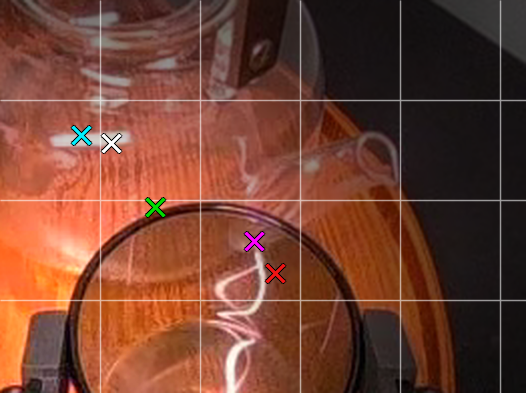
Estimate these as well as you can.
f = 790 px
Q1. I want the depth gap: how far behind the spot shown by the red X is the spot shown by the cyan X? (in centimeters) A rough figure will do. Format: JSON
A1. {"estimate_cm": 4}

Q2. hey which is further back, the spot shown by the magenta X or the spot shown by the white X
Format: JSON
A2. {"estimate": "spot shown by the white X"}

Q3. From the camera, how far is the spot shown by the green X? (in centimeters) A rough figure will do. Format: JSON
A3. {"estimate_cm": 25}

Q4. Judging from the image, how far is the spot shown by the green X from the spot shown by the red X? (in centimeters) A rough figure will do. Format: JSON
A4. {"estimate_cm": 6}

